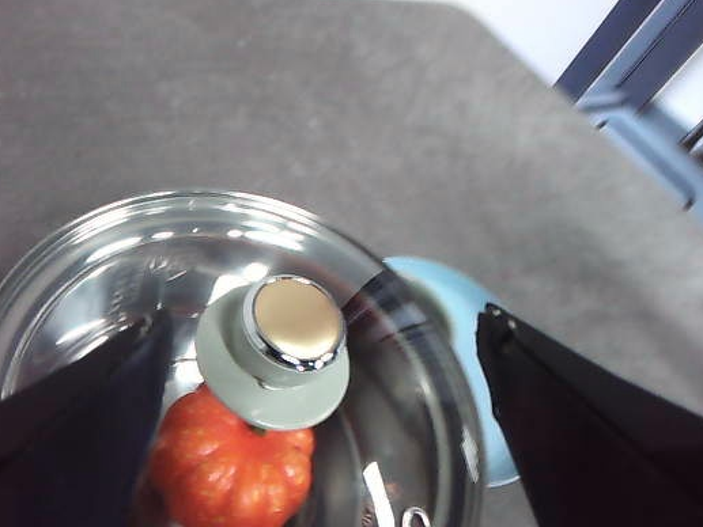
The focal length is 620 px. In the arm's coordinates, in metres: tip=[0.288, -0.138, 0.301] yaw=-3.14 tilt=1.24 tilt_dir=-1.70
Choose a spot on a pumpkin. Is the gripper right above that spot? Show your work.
Pumpkin: at (231, 470)
Where the gripper would land: below the image
Gap right in the image ≈ 0.019 m
Gap up in the image ≈ 0.049 m
Image right, in the arm's axes = (cos(yaw), sin(yaw)) = (cos(-3.14), sin(-3.14)) = (-1.000, -0.002)
Image up, in the arm's axes = (-sin(yaw), cos(yaw)) = (0.002, -1.000)
Move = gap right × image right + gap up × image up = 0.019 × (-1.000, -0.002) + 0.049 × (0.002, -1.000) = (-0.019, -0.049) m
Target = tip + move = (0.288, -0.138) + (-0.019, -0.049) = (0.269, -0.187) m
Distance to move = √((-0.019)² + (-0.049)²) = 0.053 m
Lined up (within 0.02 m)? 0.053 ≥ 0.02, so no
